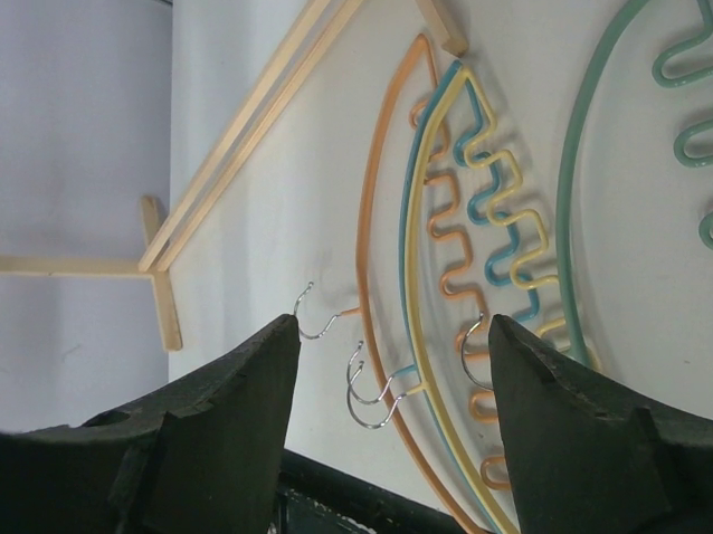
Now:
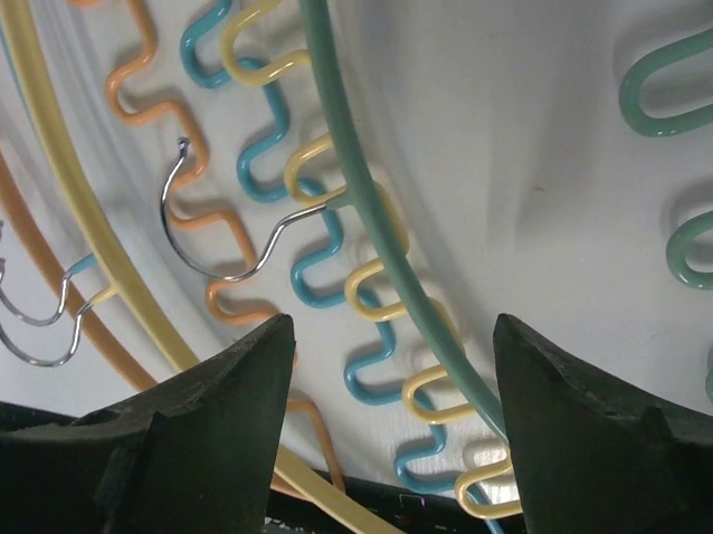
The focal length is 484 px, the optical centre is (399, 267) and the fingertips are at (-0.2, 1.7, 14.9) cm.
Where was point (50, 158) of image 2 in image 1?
[408, 306]
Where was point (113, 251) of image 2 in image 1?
[425, 364]
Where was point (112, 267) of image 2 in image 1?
[424, 372]
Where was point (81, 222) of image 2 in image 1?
[417, 347]
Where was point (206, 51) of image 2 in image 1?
[498, 268]
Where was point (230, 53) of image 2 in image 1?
[513, 271]
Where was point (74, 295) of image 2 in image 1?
[391, 390]
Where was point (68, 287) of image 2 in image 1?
[387, 387]
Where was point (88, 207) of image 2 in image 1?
[421, 339]
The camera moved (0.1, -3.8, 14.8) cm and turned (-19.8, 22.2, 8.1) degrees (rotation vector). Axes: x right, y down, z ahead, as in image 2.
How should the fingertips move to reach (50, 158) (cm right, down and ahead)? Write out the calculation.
Match in image 1: (408, 306)
Lens distortion: small
Without the rotation = (408, 306) rotated by (19.8, -22.2, -8.1) degrees = (201, 143)
Shift in x = 201 - 50 = 151 px
Pixels from centre = 201 - 399 = -198 px
Depth = (focal length × move right - pixels from centre × move ahead) / shift = (484 × 0.1 - (-198) × 14.8) / 151 = (48.4 - (-2930.4)) / 151 = 2978.8 / 151 = 19.7 cm
Right of the camera ≈ -14.4 cm
Down from the camera ≈ -4.5 cm
Offset = (right, down, depth) - fingertips = (-14.4, -4.5, 19.7) - (-0.2, 1.7, 14.9) = (-14.2, -6.2, 4.8) cm
Between the fingers? no
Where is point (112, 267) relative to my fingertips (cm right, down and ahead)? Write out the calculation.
Match in image 1: (424, 372)
Lens distortion: small
Without the rotation = (424, 372) rotated by (19.8, -22.2, -8.1) degrees = (233, 211)
Shift in x = 233 - 112 = 121 px
Pixels from centre = 233 - 399 = -166 px
Depth = (focal length × move right - pixels from centre × move ahead) / shift = (484 × 0.1 - (-166) × 14.8) / 121 = (48.4 - (-2456.8)) / 121 = 2505.2 / 121 = 20.7 cm
Right of the camera = (x - centre x) × depth / focal length = (112 - 399) × 20.7 / 484 = -12.3 cm
Down from the camera = (y - centre y) × depth / focal length = (267 - 267) × 20.7 / 484 = 0.0 cm
Offset = (right, down, depth) - fingertips = (-12.3, 0.0, 20.7) - (-0.2, 1.7, 14.9) = (-12.1, -1.7, 5.8) cm
Between the fingers? no
